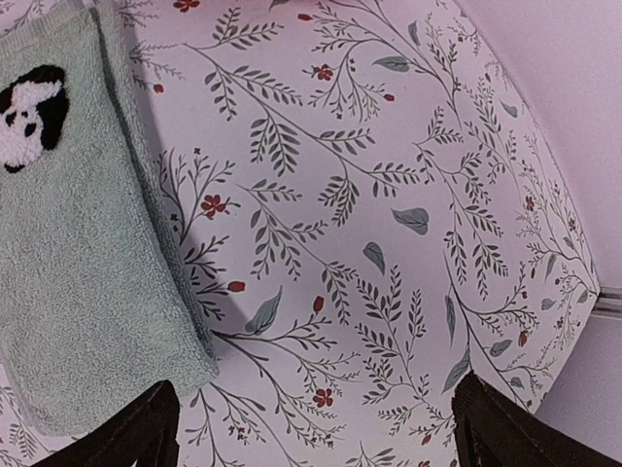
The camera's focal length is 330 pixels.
As the gripper's camera sees it, which way, up or down, to aim at the black-and-white panda motif seen at <35, 102>? Reply in plain English. I'd say up.
Q: how far are the fingertips from the green towel seen at <100, 313>? Round it. Reply in plain English. Looks like 14 cm.
With respect to the gripper, is the black-and-white panda motif seen at <35, 102> located on the left or on the right? Reply in plain English. Left, judging by the image.
How far away from the viewer does the black-and-white panda motif seen at <35, 102> sit? Round it. Reply in plain English. I'd say 13 cm.
